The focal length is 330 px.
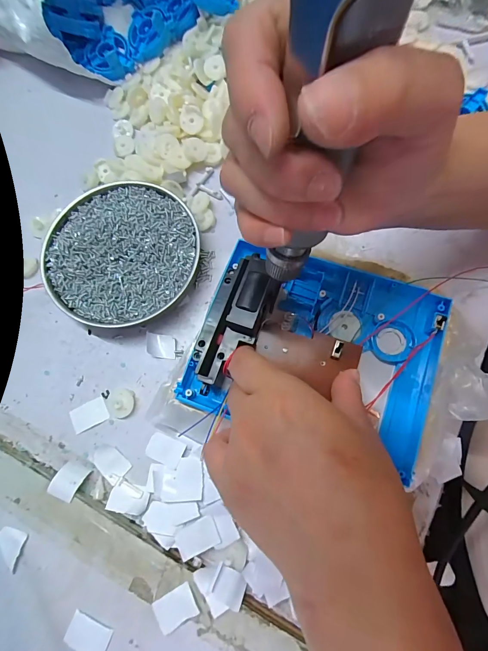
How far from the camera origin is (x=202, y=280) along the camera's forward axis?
29.7 centimetres

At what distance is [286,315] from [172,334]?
0.10 m

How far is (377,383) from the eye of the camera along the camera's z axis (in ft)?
0.78

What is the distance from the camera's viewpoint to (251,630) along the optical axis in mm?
214

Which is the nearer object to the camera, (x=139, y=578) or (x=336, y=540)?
(x=336, y=540)

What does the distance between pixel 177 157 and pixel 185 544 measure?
330 mm

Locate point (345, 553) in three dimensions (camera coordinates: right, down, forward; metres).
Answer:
(0.039, 0.088, 0.126)

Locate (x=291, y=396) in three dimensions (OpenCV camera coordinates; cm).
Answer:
(2.3, 3.4, 15.8)

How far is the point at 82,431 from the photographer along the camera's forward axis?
267 mm

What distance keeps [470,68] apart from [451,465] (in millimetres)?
393

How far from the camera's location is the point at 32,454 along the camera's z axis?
0.867ft

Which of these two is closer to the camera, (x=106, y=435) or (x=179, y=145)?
(x=106, y=435)

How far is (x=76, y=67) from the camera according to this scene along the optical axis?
331 mm

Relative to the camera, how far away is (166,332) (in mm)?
285

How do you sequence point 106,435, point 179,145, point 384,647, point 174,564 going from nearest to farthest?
point 384,647
point 174,564
point 106,435
point 179,145

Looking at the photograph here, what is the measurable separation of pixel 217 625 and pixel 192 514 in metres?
0.07

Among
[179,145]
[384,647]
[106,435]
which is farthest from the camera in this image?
[179,145]

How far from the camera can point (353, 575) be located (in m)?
0.12

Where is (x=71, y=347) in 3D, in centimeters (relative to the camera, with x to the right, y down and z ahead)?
(-15.1, 1.9, 28.6)

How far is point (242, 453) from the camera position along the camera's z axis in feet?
0.51

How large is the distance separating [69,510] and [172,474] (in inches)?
3.10

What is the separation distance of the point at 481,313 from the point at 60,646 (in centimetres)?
39.6

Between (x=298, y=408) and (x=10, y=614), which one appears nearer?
(x=298, y=408)
